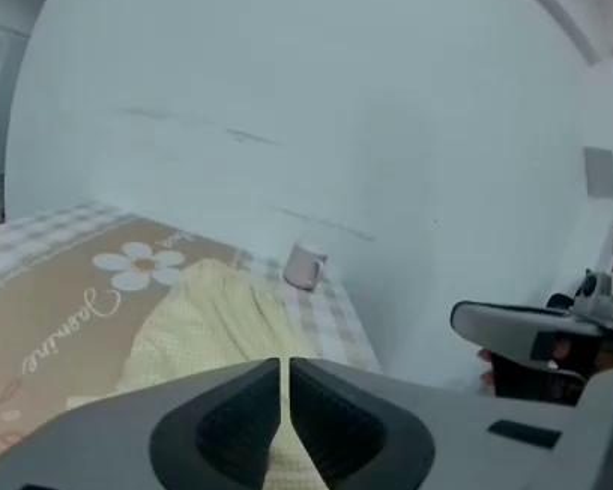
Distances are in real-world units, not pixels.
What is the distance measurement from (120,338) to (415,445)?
0.297m

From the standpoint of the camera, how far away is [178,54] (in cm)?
43.0

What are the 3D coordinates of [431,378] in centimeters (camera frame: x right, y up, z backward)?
(53.8, -54.8, -82.0)

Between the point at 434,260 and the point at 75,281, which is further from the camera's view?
the point at 434,260

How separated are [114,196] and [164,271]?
1.252 ft

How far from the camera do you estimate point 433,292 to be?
2.268 ft

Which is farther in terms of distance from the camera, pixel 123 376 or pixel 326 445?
pixel 123 376

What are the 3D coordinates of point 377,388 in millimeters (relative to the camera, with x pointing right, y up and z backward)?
(27, -51, -72)

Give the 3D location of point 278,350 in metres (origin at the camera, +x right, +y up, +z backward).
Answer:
(-0.037, -0.150, -0.299)

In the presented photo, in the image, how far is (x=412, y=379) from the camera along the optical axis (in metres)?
0.807

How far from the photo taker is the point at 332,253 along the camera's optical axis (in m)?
0.622

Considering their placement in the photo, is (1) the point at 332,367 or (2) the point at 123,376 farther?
(2) the point at 123,376

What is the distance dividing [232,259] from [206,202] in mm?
173

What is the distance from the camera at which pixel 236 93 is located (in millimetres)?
482

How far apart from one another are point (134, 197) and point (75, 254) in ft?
0.965

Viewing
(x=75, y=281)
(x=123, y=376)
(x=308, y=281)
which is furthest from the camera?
(x=308, y=281)

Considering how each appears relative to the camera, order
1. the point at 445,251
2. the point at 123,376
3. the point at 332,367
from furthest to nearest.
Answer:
the point at 445,251 > the point at 123,376 > the point at 332,367

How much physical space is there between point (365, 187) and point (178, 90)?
0.547 m

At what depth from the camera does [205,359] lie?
0.753ft

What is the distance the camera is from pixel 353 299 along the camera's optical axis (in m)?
0.669

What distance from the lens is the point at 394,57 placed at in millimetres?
485

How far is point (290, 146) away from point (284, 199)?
132 millimetres

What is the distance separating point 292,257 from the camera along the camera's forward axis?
1.657 ft
